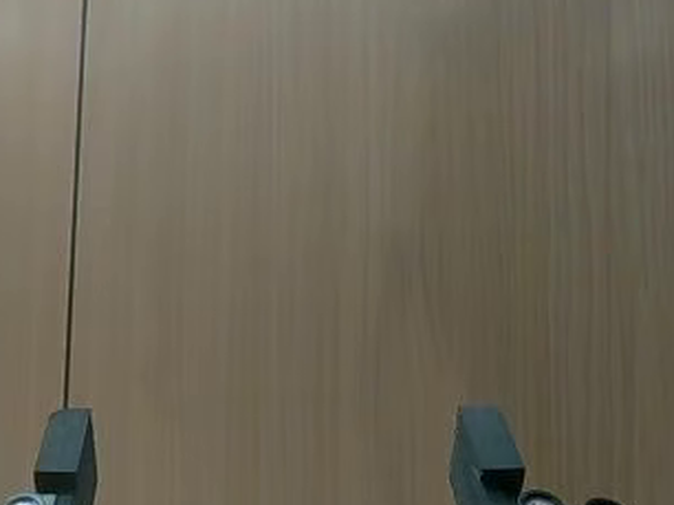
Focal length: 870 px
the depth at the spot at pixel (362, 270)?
About 50.0 cm.
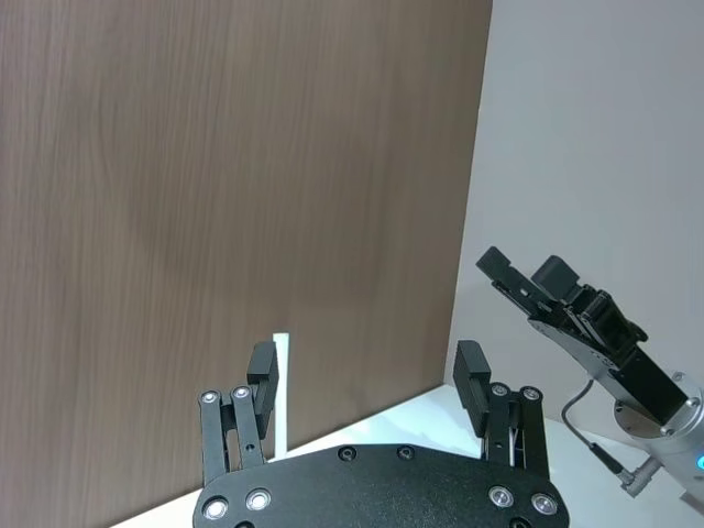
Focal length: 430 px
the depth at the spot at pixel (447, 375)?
About 89.1 cm.
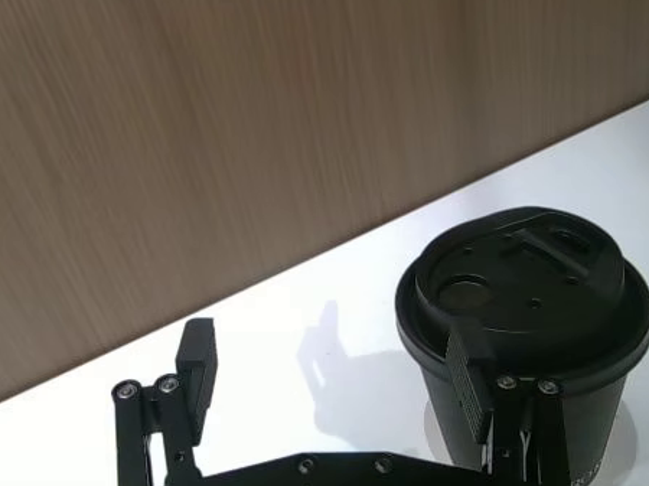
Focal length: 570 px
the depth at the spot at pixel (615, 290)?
About 18.4 cm.
